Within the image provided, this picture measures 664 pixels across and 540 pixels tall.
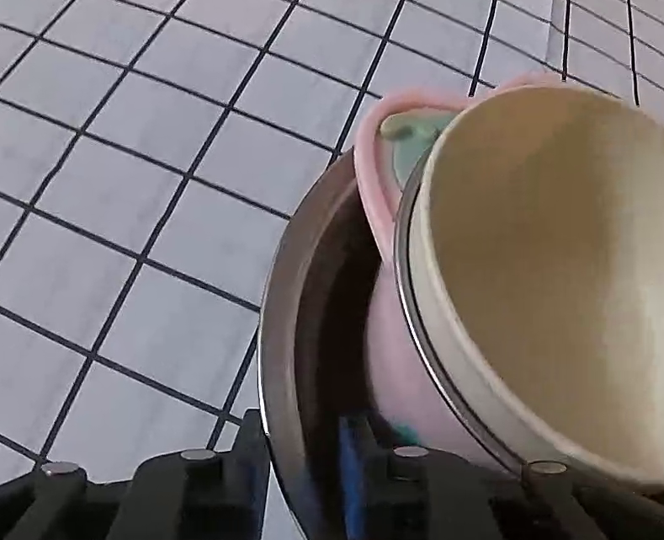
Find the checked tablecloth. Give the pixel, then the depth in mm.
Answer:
(108,62), 253 mm

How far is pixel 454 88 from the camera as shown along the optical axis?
29.4cm

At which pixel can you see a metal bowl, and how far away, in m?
[283, 318], 0.152 m

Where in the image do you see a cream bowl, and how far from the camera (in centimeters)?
(605, 281), 18.0 centimeters

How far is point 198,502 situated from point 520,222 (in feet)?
0.395

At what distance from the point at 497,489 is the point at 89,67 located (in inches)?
9.43

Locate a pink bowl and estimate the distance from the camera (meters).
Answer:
(398, 357), 0.136 meters

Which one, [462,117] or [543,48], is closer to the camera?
[462,117]

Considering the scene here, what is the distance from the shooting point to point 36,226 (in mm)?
214

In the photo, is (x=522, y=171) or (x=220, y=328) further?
(x=220, y=328)

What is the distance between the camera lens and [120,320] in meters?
0.208

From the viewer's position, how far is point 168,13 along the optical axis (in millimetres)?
274

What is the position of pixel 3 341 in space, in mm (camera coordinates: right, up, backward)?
(-112, -24, -194)

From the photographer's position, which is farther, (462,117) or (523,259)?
(523,259)

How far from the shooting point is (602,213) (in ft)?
0.589

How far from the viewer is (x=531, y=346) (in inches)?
6.80

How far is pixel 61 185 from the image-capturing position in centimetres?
22.3

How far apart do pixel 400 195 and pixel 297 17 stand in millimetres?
172

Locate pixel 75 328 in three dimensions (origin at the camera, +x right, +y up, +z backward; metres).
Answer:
(-0.087, -0.020, -0.202)

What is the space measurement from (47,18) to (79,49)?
28mm

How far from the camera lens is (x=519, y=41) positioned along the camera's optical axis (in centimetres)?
32.4
